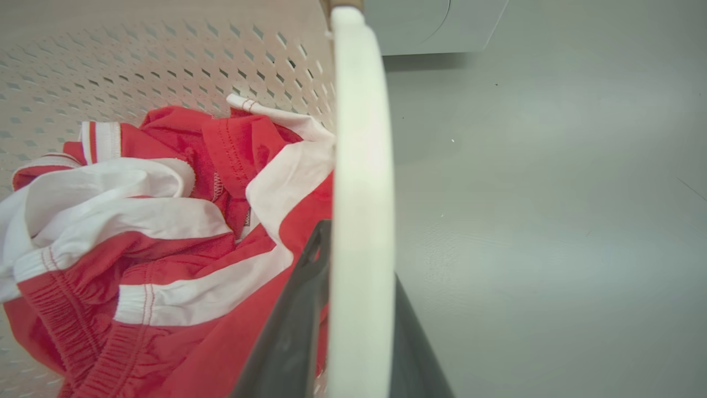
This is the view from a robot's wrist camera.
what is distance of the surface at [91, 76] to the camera ~7.5 in
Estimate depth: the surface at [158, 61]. ~7.3 in
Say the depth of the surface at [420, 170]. ~7.8 in
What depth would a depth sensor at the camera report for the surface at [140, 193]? ~6.2 in
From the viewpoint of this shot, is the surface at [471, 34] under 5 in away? Nope
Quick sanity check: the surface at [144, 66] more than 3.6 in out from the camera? Yep
